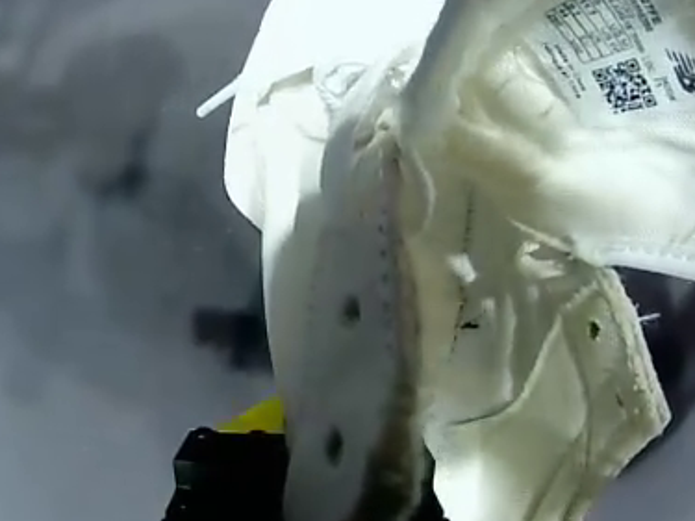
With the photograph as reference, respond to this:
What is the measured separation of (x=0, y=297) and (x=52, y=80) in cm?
14.8

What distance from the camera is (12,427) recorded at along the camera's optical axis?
17.9cm

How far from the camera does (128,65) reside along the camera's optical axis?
182 millimetres

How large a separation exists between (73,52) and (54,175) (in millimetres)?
86

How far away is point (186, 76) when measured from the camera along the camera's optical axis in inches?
7.15

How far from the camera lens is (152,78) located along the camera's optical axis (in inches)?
7.16

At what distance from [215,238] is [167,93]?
0.086 meters

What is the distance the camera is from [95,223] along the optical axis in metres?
0.181

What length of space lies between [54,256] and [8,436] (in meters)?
0.148

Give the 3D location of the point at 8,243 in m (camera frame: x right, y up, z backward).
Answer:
(-0.216, 0.009, -0.182)

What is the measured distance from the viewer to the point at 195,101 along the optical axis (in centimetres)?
18.1

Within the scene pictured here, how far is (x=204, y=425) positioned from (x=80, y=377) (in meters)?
0.081

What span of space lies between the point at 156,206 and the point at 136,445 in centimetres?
13.3

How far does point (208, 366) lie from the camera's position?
17.9 cm

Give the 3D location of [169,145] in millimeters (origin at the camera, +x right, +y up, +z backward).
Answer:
(-91, 59, -181)

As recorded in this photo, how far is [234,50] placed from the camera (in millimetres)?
181

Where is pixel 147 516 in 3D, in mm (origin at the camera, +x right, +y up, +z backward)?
(-118, -157, -177)

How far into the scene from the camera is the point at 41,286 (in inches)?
7.12
